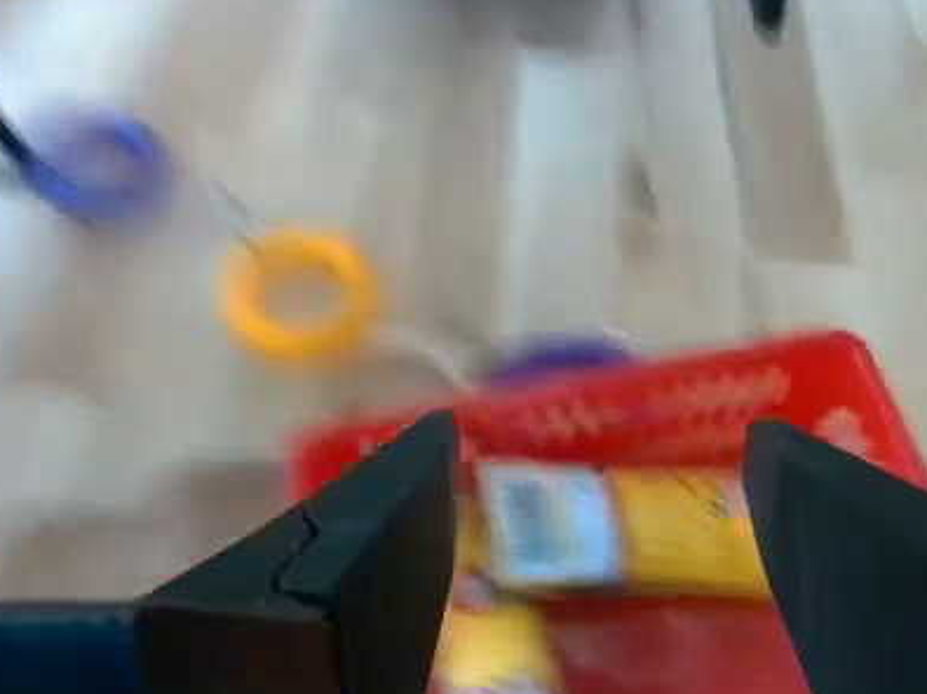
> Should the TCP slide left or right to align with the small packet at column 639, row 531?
right
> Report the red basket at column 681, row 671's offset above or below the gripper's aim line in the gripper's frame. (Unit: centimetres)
down by 10.8 centimetres
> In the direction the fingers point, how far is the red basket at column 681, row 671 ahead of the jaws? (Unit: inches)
approx. 2.8 inches
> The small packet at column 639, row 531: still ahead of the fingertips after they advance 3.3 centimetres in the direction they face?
yes
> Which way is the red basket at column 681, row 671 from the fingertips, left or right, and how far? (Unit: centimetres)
right by 3.1 centimetres
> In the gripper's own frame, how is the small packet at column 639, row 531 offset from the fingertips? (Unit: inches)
right by 0.7 inches, down by 2.5 inches, forward by 2.9 inches
